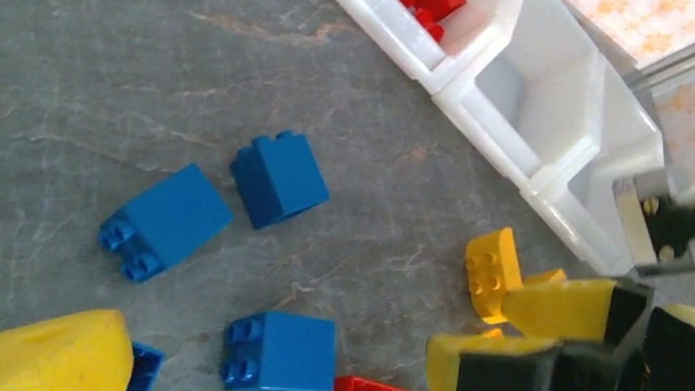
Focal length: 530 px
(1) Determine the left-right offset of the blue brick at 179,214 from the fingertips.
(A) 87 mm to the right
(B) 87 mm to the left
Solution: (B)
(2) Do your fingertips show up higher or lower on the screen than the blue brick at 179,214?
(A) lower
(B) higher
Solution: (A)
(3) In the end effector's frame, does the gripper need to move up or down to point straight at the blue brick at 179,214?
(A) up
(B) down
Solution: (B)
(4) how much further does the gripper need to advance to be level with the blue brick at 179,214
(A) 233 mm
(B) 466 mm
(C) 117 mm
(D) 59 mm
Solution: (C)
